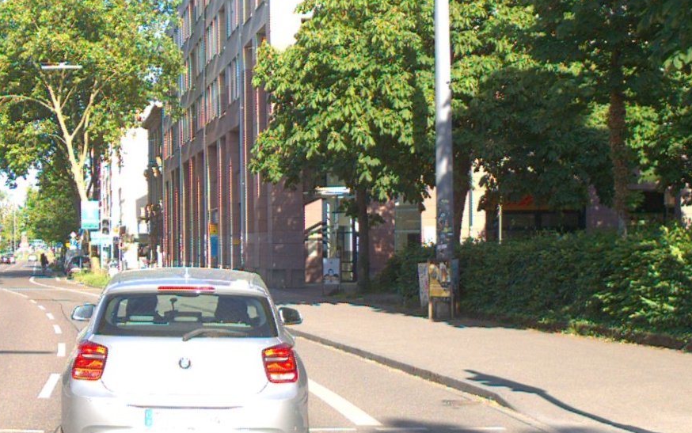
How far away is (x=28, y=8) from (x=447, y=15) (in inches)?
1774

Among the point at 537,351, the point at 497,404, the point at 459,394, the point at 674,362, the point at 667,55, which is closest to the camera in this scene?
the point at 497,404

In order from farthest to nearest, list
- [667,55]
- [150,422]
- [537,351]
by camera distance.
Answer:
1. [537,351]
2. [667,55]
3. [150,422]

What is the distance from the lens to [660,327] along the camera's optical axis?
65.2ft

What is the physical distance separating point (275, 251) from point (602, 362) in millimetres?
35287

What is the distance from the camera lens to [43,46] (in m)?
69.2

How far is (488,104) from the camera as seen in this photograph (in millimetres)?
30274

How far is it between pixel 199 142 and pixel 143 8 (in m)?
8.90

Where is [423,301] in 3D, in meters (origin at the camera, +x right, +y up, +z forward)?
(1.77, -1.88, 30.23)

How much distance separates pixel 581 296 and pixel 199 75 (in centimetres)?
5793

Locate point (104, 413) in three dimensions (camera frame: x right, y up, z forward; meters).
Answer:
(-1.55, -1.21, 8.09)

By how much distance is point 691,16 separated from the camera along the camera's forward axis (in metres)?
17.0

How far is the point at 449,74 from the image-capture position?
2824 cm

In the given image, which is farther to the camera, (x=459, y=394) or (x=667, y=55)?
(x=667, y=55)

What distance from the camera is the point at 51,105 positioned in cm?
7720

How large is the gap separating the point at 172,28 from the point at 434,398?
64642 mm

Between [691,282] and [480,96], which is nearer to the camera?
[691,282]

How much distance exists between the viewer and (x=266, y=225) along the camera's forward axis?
5594 cm

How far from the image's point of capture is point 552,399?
1392 cm

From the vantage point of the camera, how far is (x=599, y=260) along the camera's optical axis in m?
22.4

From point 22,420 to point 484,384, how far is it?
18.5 feet

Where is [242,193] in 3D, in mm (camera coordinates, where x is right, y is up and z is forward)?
(-4849, 1042, 60008)

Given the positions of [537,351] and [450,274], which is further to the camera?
[450,274]
